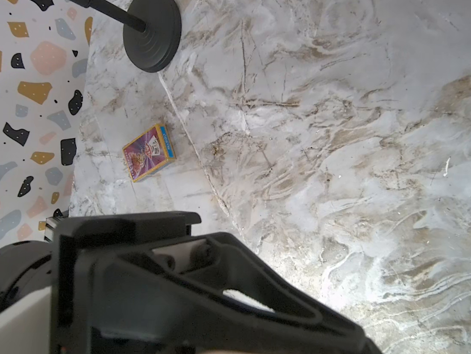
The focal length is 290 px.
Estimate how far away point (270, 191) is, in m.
0.392
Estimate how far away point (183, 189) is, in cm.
46.0
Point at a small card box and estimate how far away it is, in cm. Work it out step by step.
Pixel: (149, 152)
Edge pixels: (138, 137), (158, 169)
Span in pixels = √((158 - 138)² + (169 - 137)²) = 38 px
Real span ≈ 6.4 cm
Distance from the camera = focal length · real span / span in pixels = 290 · 6.4 / 38 = 48.8 cm
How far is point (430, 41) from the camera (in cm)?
30.0
